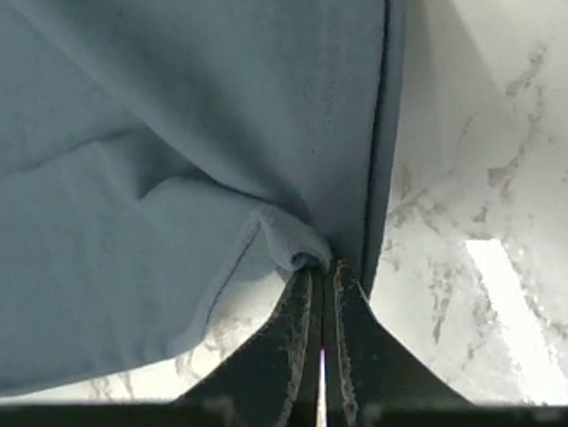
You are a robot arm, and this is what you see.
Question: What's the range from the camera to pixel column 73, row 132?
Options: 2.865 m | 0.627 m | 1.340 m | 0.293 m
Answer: 0.293 m

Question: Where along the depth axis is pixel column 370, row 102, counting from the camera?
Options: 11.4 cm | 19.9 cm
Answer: 19.9 cm

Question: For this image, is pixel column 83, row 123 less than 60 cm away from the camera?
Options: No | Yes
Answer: Yes

